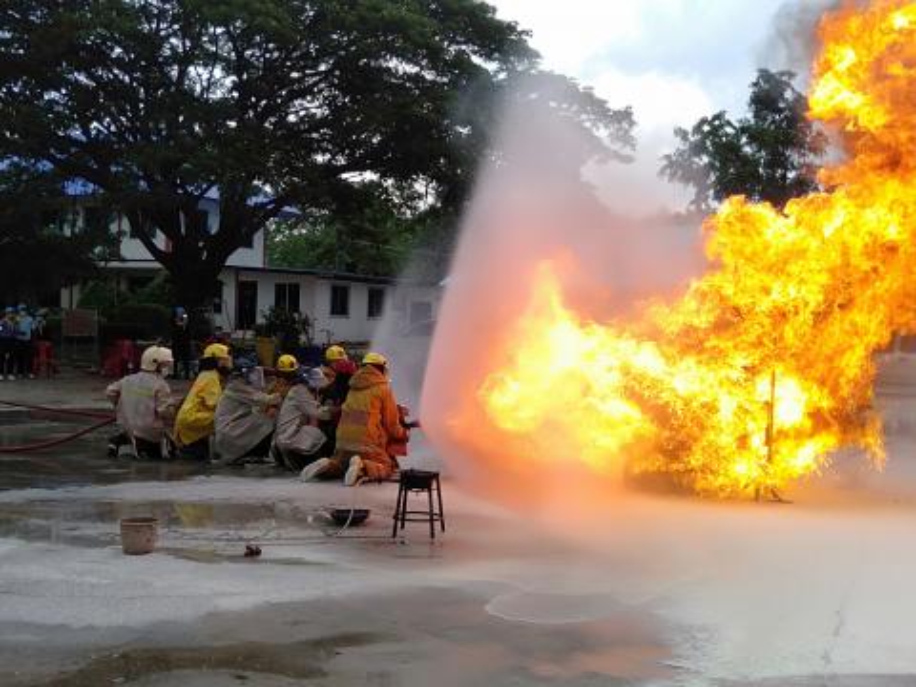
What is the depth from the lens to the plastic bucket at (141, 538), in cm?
779.7
